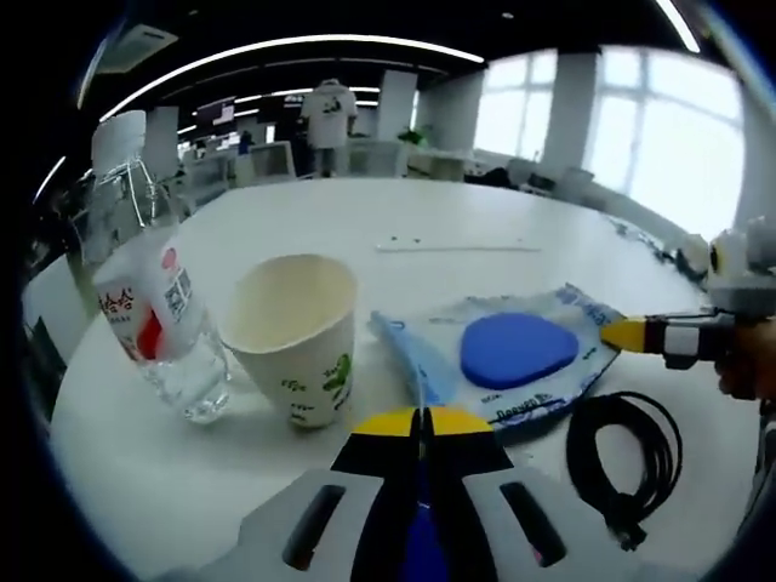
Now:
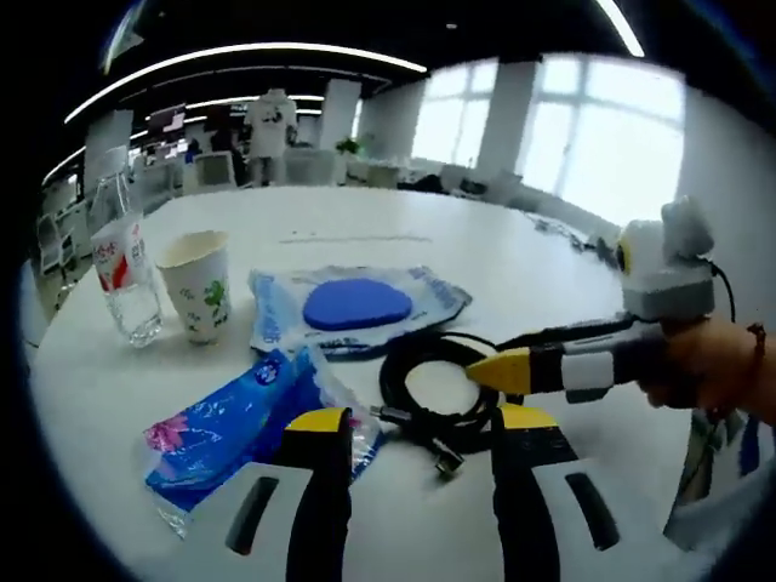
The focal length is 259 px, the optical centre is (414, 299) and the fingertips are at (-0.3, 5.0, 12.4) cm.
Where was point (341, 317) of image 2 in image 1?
[515, 370]
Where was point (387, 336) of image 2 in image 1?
[575, 384]
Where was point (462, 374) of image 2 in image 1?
[639, 445]
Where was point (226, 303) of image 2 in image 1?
[351, 374]
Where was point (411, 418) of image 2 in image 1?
[614, 507]
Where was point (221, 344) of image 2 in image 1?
[342, 423]
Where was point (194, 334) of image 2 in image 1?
[300, 421]
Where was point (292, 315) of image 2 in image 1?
[451, 375]
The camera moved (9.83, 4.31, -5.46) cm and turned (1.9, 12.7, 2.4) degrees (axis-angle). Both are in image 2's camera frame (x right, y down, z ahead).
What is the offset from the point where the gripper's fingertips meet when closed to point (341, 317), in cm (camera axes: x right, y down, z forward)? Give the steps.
In image 1: (515, 370)
Lens distortion: too large to triangulate
Estimated depth ≈ 22.4 cm
Right of the camera ≈ -6.5 cm
Down from the camera ≈ 1.6 cm
Offset = (right, down, depth) - fingertips = (-6.5, 1.6, 22.4) - (-0.3, 5.0, 12.4) = (-6.2, -3.4, 10.0) cm
If I closed now, would that point be between the fingertips? no
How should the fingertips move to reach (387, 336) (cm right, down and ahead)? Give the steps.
In image 1: (575, 384)
Lens distortion: too large to triangulate
Estimated depth ≈ 21.9 cm
Right of the camera = (x - centre x) × depth / focal length = (387 - 414) × 21.9 / 259 = -2.3 cm
Down from the camera = (y - centre y) × depth / focal length = (336 - 299) × 21.9 / 259 = 3.1 cm
Offset = (right, down, depth) - fingertips = (-2.3, 3.1, 21.9) - (-0.3, 5.0, 12.4) = (-2.0, -1.9, 9.5) cm
If I closed now, would that point be between the fingertips? no
